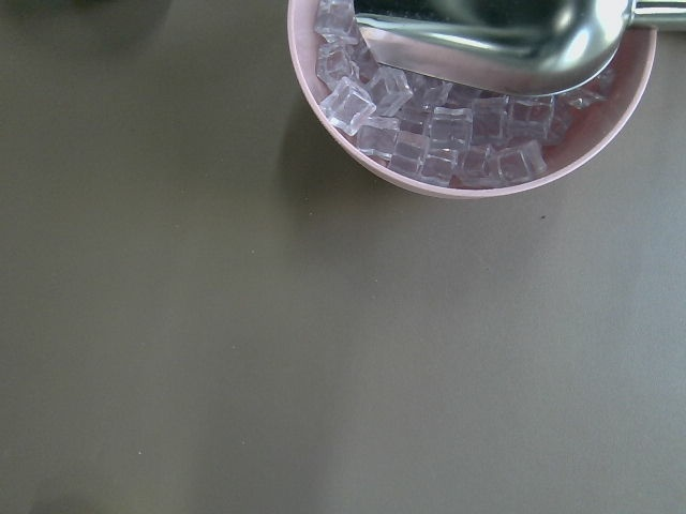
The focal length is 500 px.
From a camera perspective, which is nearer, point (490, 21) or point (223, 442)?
point (490, 21)

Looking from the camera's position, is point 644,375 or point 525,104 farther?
point 644,375

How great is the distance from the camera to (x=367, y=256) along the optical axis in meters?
0.350

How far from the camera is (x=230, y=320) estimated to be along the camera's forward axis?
34.7 cm

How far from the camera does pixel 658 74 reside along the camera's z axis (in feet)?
1.181

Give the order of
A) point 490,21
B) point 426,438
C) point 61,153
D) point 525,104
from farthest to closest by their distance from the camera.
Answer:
1. point 61,153
2. point 426,438
3. point 525,104
4. point 490,21

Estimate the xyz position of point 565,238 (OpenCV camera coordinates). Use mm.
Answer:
(155, -12, 347)

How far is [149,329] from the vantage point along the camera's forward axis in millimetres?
347

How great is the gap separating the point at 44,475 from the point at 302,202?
0.847 feet

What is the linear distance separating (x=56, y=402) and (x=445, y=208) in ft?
0.996

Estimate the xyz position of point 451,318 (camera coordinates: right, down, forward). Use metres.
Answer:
(0.074, 0.044, 0.343)

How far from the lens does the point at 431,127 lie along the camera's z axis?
302 mm

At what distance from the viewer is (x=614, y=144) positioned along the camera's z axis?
0.355 m

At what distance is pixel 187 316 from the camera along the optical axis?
34.8 centimetres

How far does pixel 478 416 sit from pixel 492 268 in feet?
0.332

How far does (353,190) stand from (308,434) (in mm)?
172

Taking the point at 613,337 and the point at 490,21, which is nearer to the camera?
the point at 490,21

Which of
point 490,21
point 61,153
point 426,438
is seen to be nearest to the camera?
point 490,21

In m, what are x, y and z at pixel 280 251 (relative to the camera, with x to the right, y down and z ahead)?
(-0.045, -0.003, 0.352)

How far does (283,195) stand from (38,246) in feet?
0.593

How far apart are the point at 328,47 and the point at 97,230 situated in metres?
0.208

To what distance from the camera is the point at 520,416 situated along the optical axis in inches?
13.13

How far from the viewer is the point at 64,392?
34.4 centimetres
